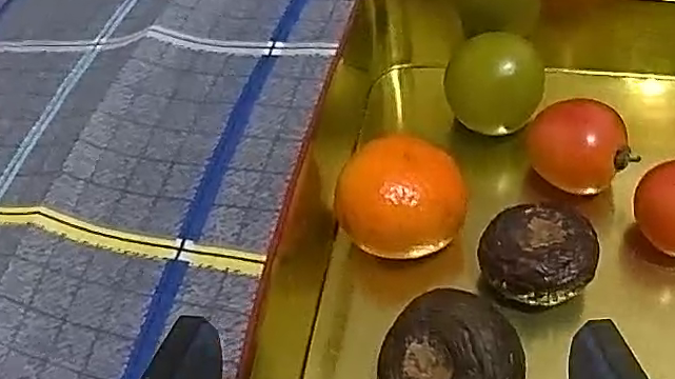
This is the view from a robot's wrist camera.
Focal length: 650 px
- Which side should I shove the green fruit at column 492, row 79 from, left or right, so it slides out of the frame across the closer side edge?
(A) right
(B) left
- B
- Treated as a south-up map, would the green fruit at column 492, row 79 lie to the south of the dark brown fruit at column 538, row 255?
(A) yes
(B) no
- A
- Suppose the image is mirrored top-to-bottom; is the green fruit at column 492, row 79 then positioned higher in it than the dark brown fruit at column 538, row 255?
(A) no
(B) yes
- A
- Suppose the image is cut in two down the middle and only the left piece is saved. Is the green fruit at column 492, row 79 in the saved piece?
(A) no
(B) yes
- A
